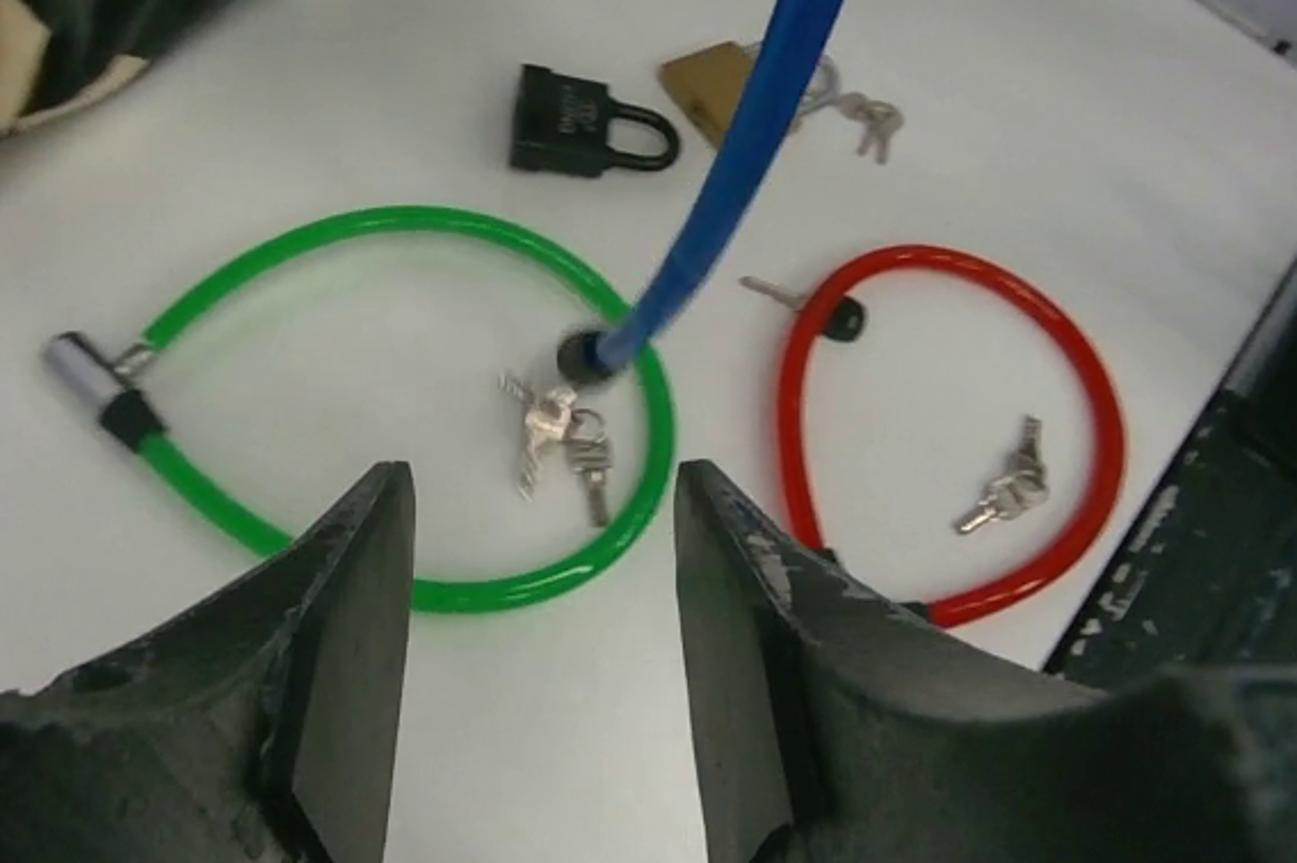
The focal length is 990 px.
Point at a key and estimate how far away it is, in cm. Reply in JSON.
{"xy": [587, 446], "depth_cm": 43.0}
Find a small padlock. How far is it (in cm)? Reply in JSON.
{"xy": [567, 110], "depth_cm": 49.1}
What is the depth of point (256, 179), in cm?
47.1
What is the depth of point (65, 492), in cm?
38.4
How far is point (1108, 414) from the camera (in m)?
0.482
